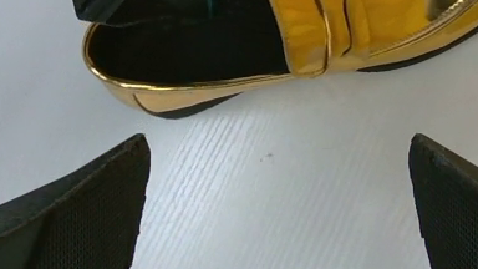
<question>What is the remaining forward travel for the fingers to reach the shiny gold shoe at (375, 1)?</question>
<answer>Estimated 0.137 meters.</answer>
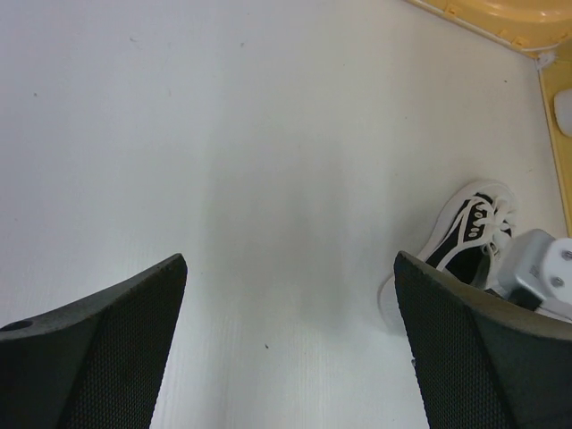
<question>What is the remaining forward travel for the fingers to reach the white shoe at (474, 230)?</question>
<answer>Estimated 0.159 meters.</answer>
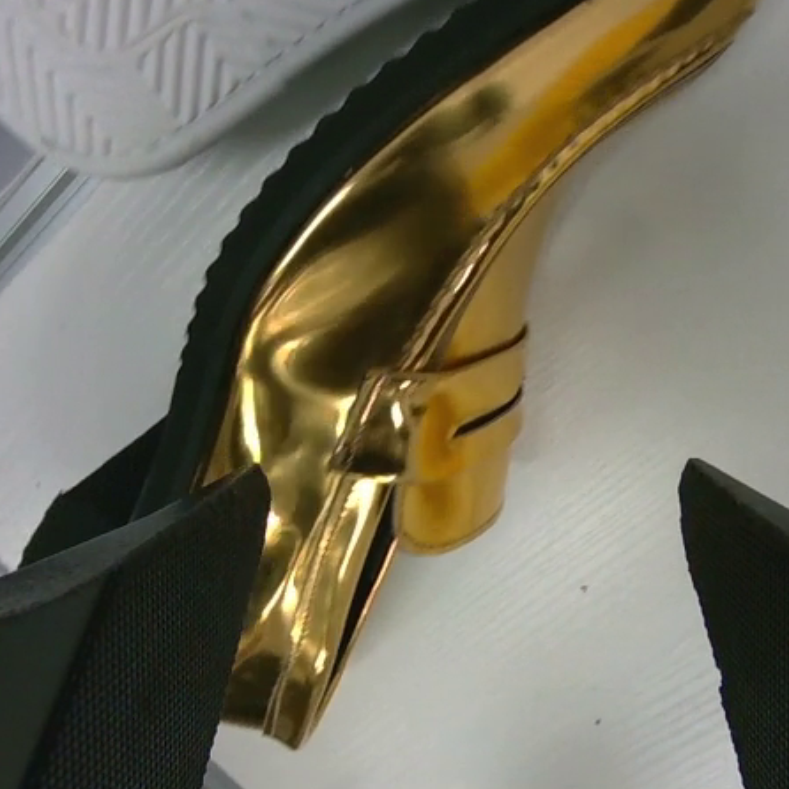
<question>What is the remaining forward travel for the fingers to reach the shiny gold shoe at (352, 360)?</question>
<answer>Estimated 0.026 meters.</answer>
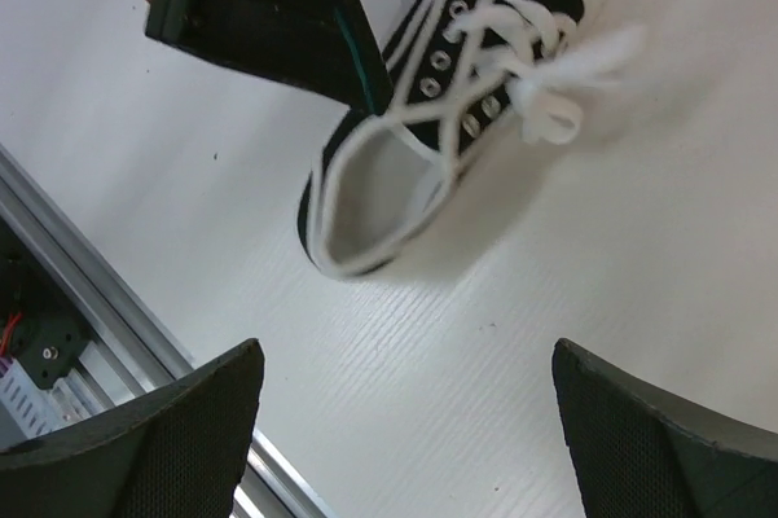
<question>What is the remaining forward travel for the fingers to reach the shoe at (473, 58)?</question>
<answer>Estimated 0.170 meters.</answer>
